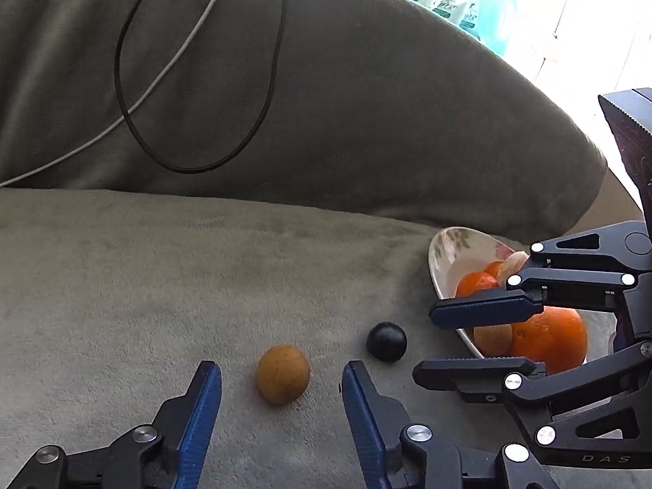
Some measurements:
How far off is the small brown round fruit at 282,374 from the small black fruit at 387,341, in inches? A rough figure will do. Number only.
3

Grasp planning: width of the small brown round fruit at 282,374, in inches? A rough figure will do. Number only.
1

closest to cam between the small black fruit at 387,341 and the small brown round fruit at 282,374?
small brown round fruit

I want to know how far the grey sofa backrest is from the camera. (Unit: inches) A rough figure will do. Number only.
9

